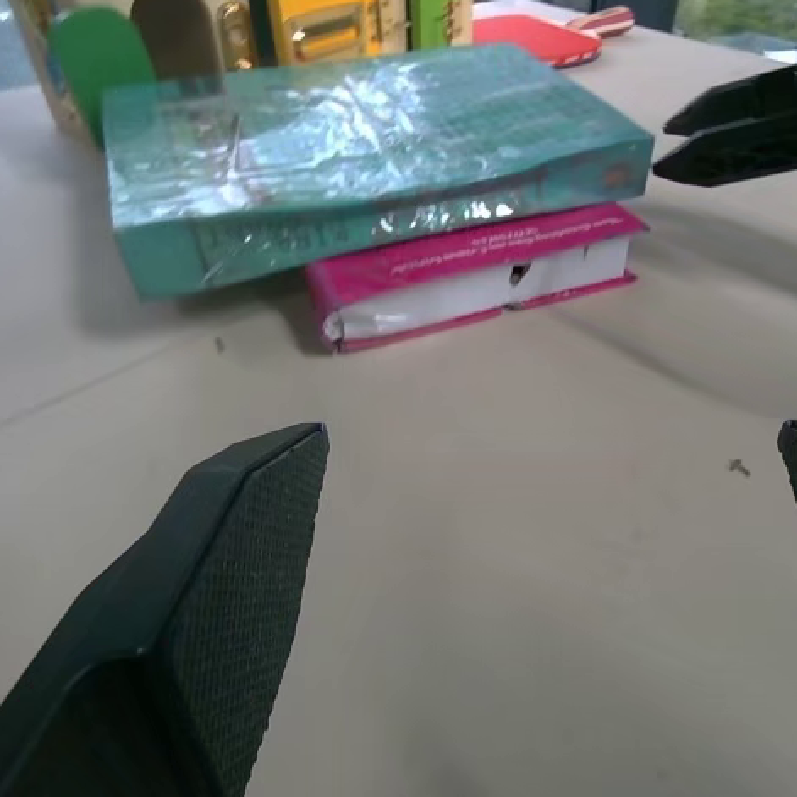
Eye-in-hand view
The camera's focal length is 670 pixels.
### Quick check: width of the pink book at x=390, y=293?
approximately 3.9 cm

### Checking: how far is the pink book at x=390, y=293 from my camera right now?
approximately 26.2 cm

